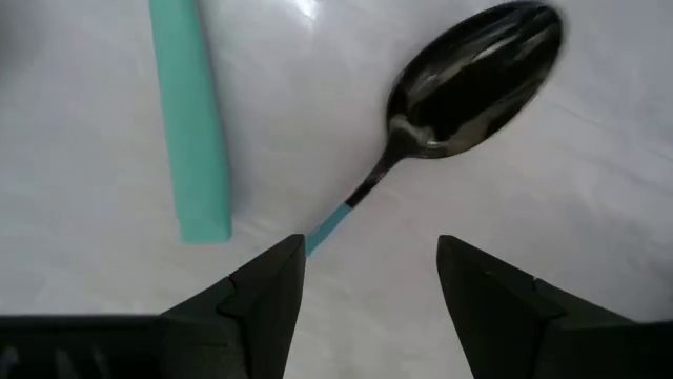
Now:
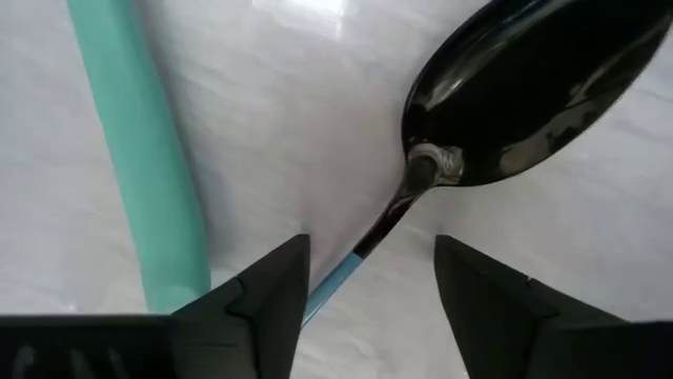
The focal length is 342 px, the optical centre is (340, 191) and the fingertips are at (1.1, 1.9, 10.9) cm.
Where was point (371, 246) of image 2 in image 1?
[358, 200]
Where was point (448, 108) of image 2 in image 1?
[423, 96]
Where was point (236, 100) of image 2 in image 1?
[257, 78]
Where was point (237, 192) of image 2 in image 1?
[253, 148]
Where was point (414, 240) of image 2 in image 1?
[390, 199]
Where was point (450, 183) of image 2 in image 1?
[419, 154]
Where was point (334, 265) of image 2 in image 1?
[329, 214]
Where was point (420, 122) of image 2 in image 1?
[401, 106]
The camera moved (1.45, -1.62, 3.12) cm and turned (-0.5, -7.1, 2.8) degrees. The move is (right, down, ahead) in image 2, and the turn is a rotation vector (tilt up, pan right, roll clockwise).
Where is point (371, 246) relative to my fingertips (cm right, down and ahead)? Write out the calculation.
Match in image 1: (358, 200)
Lens distortion: small
With the camera's turn undone = (358, 200) rotated by (0.5, 7.1, -2.8) degrees = (401, 195)
Disparity in y = 195 - 246 = -51 px
Pixels from centre = 195 - 191 = 4 px
Depth = (focal length * move down - pixels from centre * move ahead) / disparity = (342 * (-1.62) - 4 * 3.12) / (-51) = (-554.04 - 12.48) / (-51) = -566.52 / (-51) = 11.1 cm
Right of the camera = (x - centre x) * depth / focal length = (371 - 340) * 11.1 / 342 = 1.0 cm
Down from the camera = (y - centre y) * depth / focal length = (246 - 191) * 11.1 / 342 = 1.8 cm
Offset = (right, down, depth) - fingertips = (1.0, 1.8, 11.1) - (1.1, 1.9, 10.9) = (-0.1, -0.1, 0.2) cm
Between the fingers? yes
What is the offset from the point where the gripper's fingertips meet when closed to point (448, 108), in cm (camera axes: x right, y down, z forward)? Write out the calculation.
Match in image 1: (423, 96)
Lens distortion: small
With the camera's turn undone = (423, 96) rotated by (0.5, 7.1, -2.8) degrees = (465, 84)
Disparity in y = 84 - 108 = -24 px
Pixels from centre = 84 - 191 = -107 px
Depth = (focal length * move down - pixels from centre * move ahead) / disparity = (342 * (-1.62) - (-107) * 3.12) / (-24) = (-554.04 - (-333.84)) / (-24) = -220.2 / (-24) = 9.2 cm
Right of the camera = (x - centre x) * depth / focal length = (448 - 340) * 9.2 / 342 = 2.9 cm
Down from the camera = (y - centre y) * depth / focal length = (108 - 191) * 9.2 / 342 = -2.2 cm
Offset = (right, down, depth) - fingertips = (2.9, -2.2, 9.2) - (1.1, 1.9, 10.9) = (1.8, -4.1, -1.7) cm
Between the fingers? no
